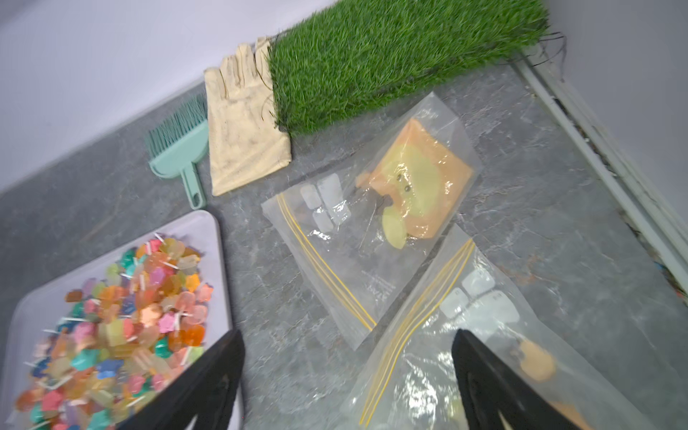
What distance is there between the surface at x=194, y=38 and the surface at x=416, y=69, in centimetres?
36.3 centimetres.
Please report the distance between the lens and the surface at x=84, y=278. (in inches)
15.7 inches.
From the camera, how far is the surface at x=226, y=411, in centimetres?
8.4 centimetres.
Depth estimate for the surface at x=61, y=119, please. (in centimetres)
43.6 centimetres.
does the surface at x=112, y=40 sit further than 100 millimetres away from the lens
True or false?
True.
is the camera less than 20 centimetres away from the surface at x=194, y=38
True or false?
False.
